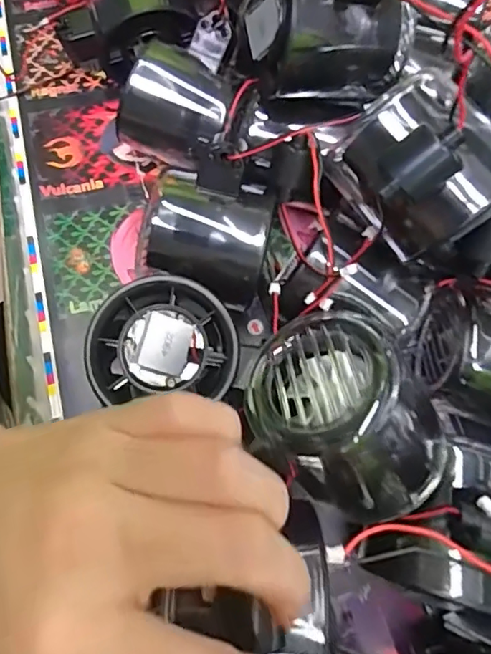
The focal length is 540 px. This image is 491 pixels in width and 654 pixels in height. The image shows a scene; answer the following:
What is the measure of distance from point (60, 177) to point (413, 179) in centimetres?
18.9

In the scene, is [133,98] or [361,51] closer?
[361,51]

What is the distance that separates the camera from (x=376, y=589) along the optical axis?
0.255m

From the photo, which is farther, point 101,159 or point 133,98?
point 101,159

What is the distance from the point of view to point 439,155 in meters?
0.166

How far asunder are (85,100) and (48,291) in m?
0.115

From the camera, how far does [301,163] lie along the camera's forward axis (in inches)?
8.78

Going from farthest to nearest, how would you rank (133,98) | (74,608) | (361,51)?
(133,98) > (361,51) > (74,608)

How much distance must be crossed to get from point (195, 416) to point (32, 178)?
0.187 metres

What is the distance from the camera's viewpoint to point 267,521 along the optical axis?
14.3 cm

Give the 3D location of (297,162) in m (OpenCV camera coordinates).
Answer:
(0.022, -0.072, 0.223)

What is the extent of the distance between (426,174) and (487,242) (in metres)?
0.068

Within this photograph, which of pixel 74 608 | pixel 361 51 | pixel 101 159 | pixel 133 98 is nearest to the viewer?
pixel 74 608

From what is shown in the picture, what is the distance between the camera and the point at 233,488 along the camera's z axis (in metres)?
0.140

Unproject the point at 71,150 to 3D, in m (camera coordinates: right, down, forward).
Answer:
(-0.097, -0.100, 0.280)

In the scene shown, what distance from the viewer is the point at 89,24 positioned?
0.856ft

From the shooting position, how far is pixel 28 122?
0.917 feet

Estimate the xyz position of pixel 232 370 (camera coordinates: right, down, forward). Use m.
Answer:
(-0.006, 0.014, 0.215)

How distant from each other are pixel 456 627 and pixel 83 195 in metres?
0.247

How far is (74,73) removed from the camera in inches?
11.43

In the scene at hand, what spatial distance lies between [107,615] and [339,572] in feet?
0.476

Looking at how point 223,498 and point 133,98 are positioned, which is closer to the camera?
point 223,498

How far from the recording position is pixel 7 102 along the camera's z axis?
28.1cm
